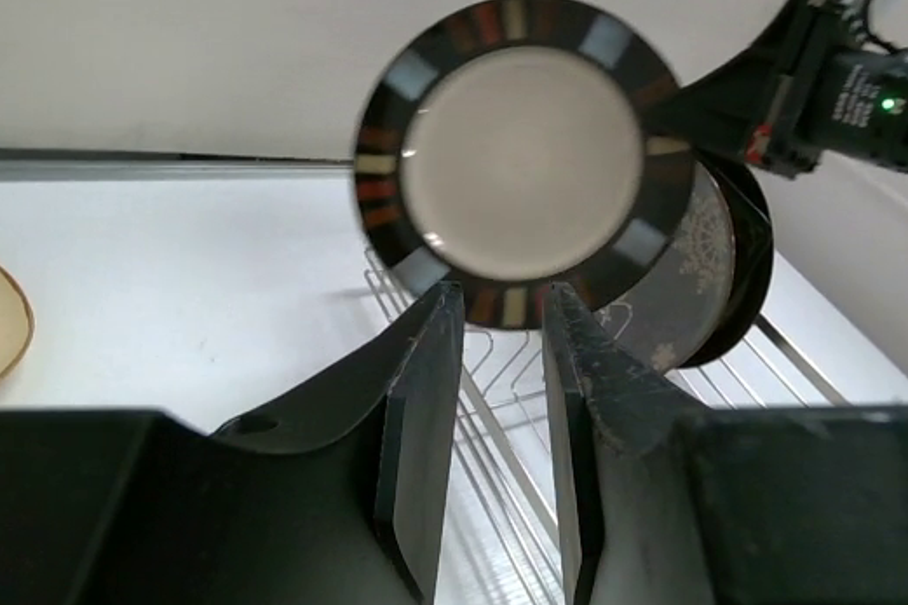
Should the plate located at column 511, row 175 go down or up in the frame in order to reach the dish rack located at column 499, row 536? Down.
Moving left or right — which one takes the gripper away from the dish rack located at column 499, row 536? Right.
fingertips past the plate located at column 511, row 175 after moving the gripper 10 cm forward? Nope.
